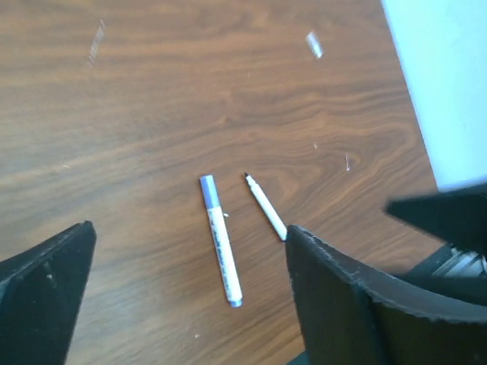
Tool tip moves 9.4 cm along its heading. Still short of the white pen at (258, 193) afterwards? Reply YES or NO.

YES

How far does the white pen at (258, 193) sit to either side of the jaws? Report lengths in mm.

right 61

